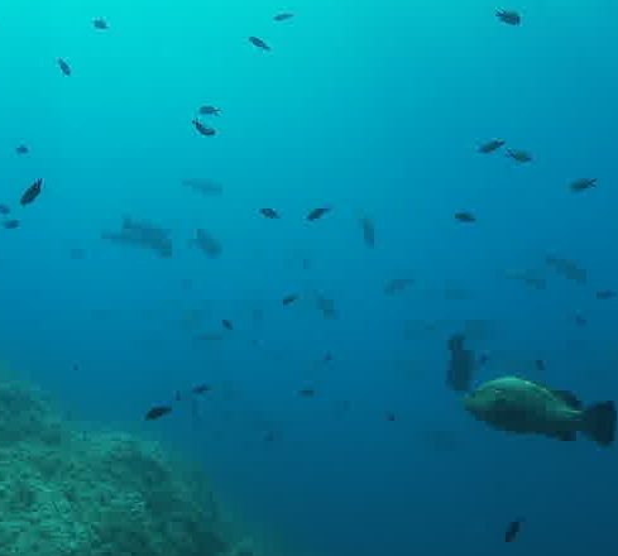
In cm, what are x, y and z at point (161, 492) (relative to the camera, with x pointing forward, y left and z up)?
(1013, 207, -301)

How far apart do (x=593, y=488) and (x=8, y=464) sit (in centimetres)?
4088

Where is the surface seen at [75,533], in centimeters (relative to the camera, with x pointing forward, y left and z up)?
(707, 228, -250)

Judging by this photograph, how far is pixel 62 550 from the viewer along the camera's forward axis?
673 cm

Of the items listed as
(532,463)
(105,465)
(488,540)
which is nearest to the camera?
(105,465)

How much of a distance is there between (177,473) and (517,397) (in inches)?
322

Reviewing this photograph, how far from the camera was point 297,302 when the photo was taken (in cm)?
7179

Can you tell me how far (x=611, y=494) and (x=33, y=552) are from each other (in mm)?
41495

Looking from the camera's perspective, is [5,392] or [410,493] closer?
[5,392]

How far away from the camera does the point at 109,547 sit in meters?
7.23

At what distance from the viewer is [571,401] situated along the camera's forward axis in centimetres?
520

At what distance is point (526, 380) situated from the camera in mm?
5360

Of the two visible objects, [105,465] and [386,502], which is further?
[386,502]

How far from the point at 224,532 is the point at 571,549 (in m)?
26.0

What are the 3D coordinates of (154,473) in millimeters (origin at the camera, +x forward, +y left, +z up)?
(10569, 2256, -2860)

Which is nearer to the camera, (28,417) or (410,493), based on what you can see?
(28,417)

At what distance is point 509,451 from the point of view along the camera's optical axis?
140 ft

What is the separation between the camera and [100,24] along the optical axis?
1634 centimetres

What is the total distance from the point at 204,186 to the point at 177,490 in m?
20.9

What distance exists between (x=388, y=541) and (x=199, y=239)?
14.2 meters

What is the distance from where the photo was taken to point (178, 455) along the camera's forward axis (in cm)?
1518

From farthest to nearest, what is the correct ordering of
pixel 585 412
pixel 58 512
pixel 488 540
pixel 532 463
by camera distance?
pixel 532 463 → pixel 488 540 → pixel 58 512 → pixel 585 412

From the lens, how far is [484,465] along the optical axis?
41.7 meters
